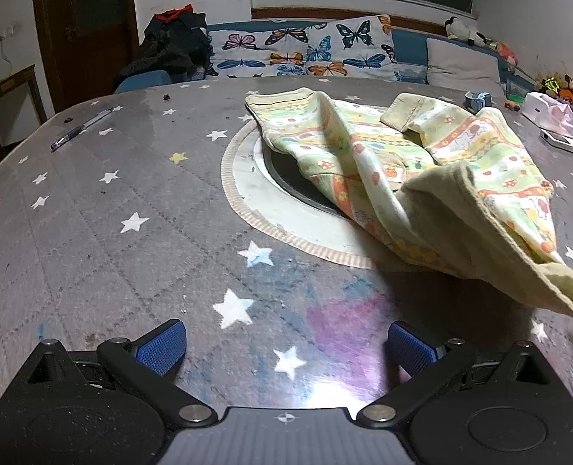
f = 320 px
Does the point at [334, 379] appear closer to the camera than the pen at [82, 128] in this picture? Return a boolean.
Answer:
true
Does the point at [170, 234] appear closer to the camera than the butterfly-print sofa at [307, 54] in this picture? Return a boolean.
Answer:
true
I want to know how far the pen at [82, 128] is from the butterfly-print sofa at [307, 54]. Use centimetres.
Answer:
Just about 160.8 cm.
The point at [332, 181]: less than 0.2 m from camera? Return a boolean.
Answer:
false
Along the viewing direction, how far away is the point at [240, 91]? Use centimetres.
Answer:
The point at [240, 91] sits about 48.6 cm away.
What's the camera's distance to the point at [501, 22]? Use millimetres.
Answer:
Roughly 1781 mm.
